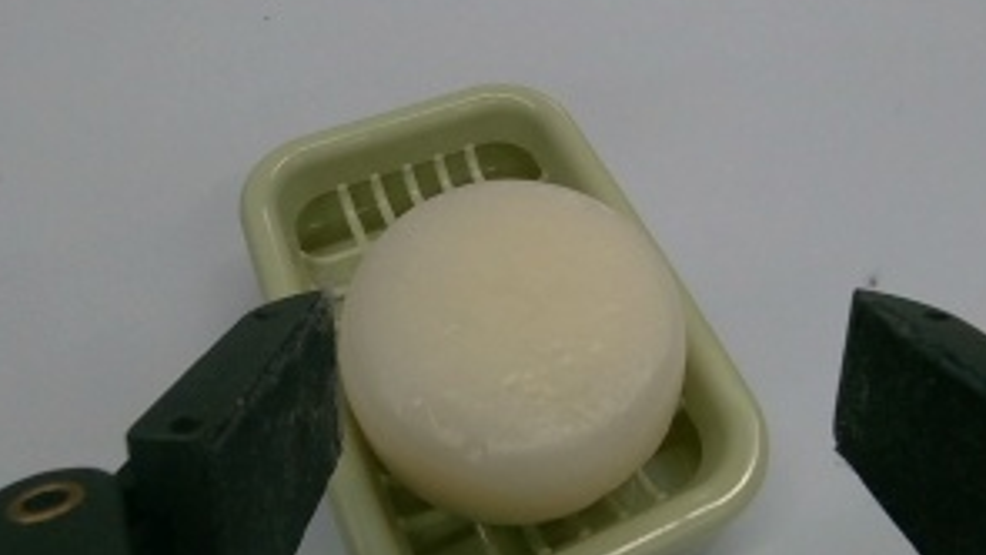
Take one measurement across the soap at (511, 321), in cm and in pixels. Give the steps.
Actual span ≈ 6.6 cm
Edge pixels: (511, 182), (511, 523)
Span in the image = 523 - 182 = 341 px
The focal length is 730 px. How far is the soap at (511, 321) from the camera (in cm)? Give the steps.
Depth = focal length * actual span / span in the image = 730 * 6.6 / 341 = 14.1 cm
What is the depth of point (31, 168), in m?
0.210
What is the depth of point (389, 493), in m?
0.145
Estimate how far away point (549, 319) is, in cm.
13.3
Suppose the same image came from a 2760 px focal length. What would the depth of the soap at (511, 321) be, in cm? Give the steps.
Depth = focal length * actual span / span in the image = 2760 * 6.6 / 341 = 53.4 cm
